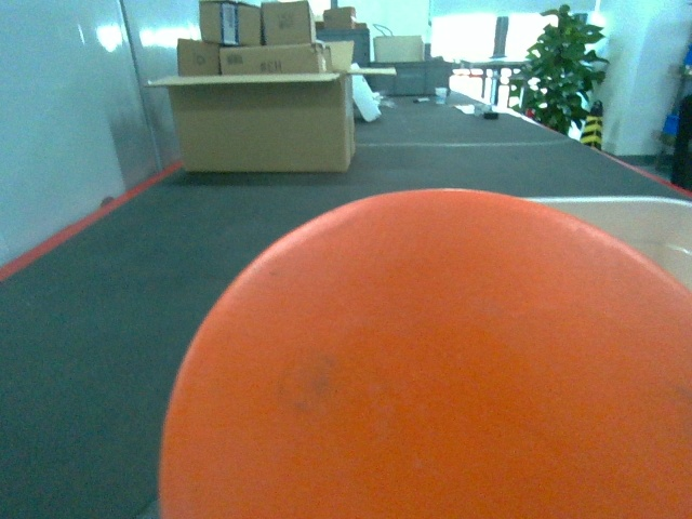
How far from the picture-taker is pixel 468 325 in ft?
0.22

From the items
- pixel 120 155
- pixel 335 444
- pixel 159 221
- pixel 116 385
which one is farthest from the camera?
pixel 120 155

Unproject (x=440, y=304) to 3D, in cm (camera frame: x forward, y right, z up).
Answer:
(7.0, 1.3, -0.5)

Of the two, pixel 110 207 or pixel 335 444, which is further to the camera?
pixel 110 207

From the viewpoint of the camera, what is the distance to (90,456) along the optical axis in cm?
38.2

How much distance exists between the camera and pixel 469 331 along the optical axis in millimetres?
67

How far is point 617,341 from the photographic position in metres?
0.07

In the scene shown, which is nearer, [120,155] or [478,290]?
[478,290]

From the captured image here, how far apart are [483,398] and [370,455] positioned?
0.059 ft

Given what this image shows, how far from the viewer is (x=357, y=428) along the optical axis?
0.06 m

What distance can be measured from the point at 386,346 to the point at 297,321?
15 mm

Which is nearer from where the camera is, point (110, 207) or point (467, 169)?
point (110, 207)

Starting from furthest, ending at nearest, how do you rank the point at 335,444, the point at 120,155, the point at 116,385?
the point at 120,155
the point at 116,385
the point at 335,444

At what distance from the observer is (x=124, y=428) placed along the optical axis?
1.342 feet

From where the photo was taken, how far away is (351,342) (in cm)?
6.8

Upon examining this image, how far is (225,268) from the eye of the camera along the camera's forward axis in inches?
27.72

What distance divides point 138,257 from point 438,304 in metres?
0.78

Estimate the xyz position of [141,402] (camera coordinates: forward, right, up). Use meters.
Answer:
(0.438, -0.216, -0.133)

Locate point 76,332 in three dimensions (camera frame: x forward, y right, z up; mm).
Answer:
(552, -355, -79)

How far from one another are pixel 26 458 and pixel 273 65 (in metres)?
1.01

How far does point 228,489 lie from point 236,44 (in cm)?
129.5

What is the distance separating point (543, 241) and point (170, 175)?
128.4cm

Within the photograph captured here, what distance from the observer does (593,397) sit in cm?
6.2
